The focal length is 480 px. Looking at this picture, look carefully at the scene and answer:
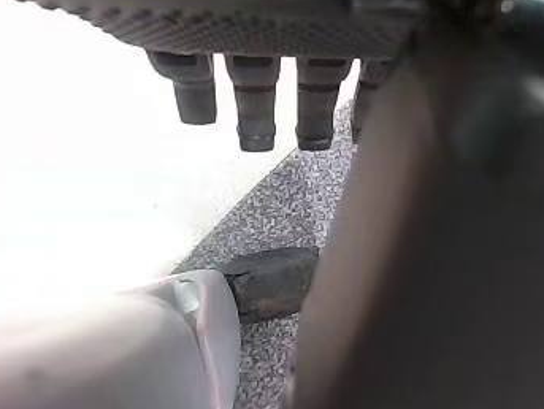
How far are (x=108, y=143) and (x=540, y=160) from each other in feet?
1.82

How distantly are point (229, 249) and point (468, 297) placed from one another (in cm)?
47.3

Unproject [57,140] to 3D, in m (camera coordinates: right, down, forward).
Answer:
(-0.248, -0.075, 0.560)

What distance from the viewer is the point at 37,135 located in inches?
21.98

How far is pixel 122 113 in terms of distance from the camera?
22.49 inches

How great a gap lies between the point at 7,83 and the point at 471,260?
618mm

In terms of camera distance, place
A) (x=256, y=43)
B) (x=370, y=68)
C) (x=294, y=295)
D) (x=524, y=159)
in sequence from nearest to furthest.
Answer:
(x=524, y=159) < (x=256, y=43) < (x=370, y=68) < (x=294, y=295)

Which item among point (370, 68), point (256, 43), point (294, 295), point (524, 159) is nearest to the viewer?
point (524, 159)

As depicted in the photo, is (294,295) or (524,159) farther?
(294,295)

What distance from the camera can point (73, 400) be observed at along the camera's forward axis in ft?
0.52

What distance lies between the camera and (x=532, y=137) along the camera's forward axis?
5.9 cm

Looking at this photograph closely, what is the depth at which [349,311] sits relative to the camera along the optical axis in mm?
81

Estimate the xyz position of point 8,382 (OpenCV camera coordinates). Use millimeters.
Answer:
(-75, 51, 141)

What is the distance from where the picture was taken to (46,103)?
0.56 metres

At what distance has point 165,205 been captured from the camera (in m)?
0.56

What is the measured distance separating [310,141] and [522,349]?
4.34 inches

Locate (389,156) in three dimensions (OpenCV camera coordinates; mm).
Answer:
(19, -8, 75)

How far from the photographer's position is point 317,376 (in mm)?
91

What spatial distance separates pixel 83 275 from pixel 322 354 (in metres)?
0.51

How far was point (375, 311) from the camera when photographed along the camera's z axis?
76 millimetres

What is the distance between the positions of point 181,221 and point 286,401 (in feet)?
1.52

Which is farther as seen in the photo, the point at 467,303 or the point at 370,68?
the point at 370,68

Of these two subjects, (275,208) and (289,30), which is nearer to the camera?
(289,30)
